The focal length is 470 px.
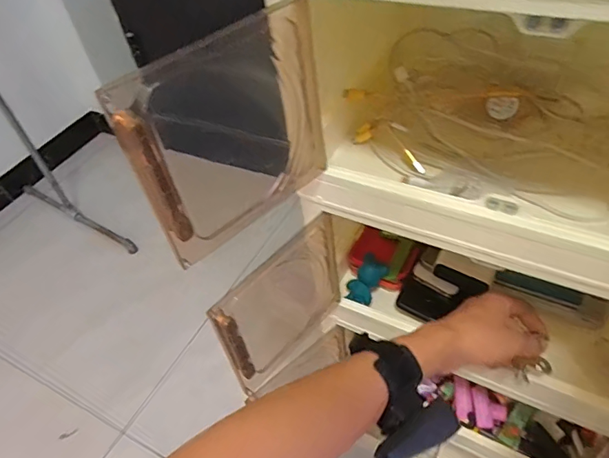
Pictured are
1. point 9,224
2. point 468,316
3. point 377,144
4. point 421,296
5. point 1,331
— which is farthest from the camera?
point 9,224

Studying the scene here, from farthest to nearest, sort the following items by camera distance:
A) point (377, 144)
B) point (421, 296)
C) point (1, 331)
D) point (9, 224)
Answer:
point (9, 224)
point (1, 331)
point (421, 296)
point (377, 144)

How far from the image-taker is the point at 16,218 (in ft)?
4.883

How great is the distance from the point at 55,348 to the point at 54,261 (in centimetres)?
25.0

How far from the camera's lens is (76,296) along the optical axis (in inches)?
50.00

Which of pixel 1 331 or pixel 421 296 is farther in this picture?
pixel 1 331

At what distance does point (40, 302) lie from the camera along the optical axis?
126.9cm

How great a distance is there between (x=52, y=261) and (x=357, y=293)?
1.075 m

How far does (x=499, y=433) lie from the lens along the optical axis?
0.635 meters

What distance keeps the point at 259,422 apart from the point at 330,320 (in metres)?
0.291

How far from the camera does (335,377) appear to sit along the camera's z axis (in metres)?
0.367

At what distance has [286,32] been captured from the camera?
334mm

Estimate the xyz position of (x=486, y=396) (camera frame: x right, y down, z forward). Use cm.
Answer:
(25.1, 23.0, 65.2)

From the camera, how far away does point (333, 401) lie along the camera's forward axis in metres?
0.355

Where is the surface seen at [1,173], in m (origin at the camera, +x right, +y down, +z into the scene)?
(-0.932, -0.171, 1.456)

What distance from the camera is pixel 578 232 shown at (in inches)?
13.89

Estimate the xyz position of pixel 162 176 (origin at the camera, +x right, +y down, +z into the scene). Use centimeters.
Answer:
(-9.3, -3.5, 31.0)

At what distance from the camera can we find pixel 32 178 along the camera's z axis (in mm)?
1516

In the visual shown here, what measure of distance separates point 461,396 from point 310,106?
484mm

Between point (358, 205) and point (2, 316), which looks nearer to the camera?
point (358, 205)

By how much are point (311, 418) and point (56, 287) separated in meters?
1.150

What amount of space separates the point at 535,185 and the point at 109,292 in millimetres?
1134

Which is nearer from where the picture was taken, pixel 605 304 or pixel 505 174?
pixel 505 174
